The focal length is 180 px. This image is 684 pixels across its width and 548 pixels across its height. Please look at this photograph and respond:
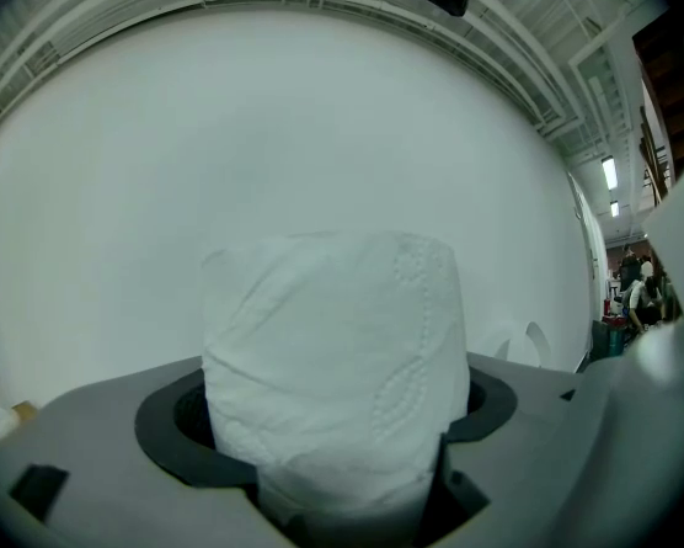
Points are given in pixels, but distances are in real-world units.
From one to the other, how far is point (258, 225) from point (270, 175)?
0.106 m

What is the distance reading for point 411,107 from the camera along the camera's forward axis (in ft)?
1.450

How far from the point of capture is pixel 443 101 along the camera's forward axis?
0.488 meters

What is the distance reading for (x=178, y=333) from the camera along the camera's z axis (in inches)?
10.17

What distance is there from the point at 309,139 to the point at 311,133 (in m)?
0.020

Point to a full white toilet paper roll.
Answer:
(335,379)

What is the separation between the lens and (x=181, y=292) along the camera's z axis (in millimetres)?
264

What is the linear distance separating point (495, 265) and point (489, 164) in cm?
39.3

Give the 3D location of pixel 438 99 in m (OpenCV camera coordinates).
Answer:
(0.373, -0.649, 0.483)

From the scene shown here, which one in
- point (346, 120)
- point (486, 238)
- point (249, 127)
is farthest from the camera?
point (486, 238)

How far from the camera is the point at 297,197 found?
1.067 ft

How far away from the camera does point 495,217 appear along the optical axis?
482mm

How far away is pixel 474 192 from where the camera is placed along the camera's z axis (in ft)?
1.517

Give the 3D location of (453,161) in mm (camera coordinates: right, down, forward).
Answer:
(336, -329, 452)

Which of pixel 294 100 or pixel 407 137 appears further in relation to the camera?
pixel 407 137

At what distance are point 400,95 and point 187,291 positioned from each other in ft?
2.593

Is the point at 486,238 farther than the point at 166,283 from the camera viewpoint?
Yes

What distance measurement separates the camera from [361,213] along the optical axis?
355 mm
